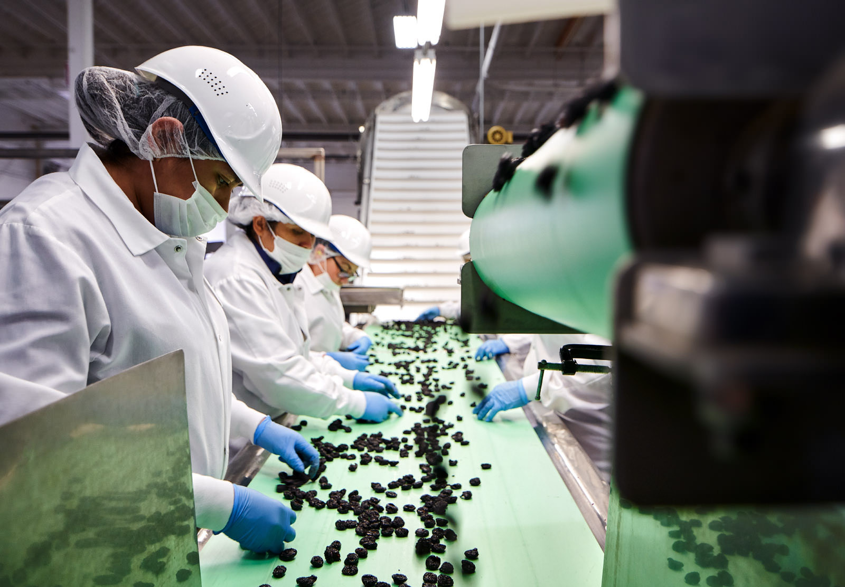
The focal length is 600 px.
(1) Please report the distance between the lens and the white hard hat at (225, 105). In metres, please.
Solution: That's 1.145 metres.
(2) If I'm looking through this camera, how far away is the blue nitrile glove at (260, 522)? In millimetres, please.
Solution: 1057 millimetres from the camera.
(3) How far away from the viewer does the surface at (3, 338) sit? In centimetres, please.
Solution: The camera is 90.4 centimetres from the surface at (3, 338).
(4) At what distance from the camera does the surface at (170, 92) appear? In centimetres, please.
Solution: Approximately 114.1 centimetres.
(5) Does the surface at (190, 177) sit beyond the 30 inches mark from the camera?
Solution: Yes.
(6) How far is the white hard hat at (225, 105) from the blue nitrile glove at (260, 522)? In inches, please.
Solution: I get 30.1 inches.
